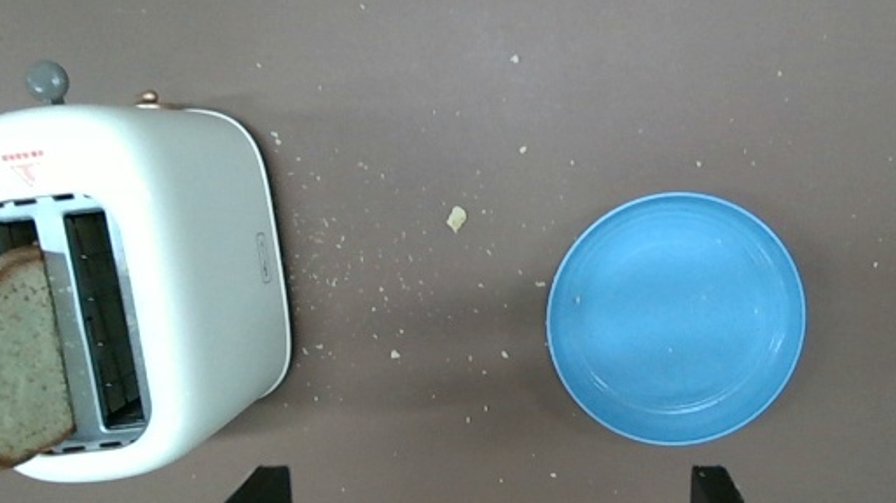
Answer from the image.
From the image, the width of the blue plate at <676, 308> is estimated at 0.198 m.
